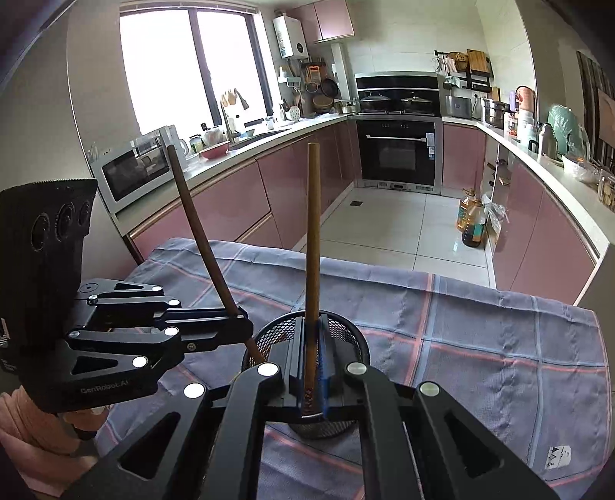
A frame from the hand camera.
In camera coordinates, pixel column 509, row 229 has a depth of 0.86m.
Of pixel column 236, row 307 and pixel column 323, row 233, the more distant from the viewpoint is pixel column 323, row 233.
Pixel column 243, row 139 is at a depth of 1.53m.
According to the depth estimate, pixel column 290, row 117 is 2.01m from the camera.
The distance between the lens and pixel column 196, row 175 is 0.82m.
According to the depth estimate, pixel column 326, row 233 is 1.84m from the camera.
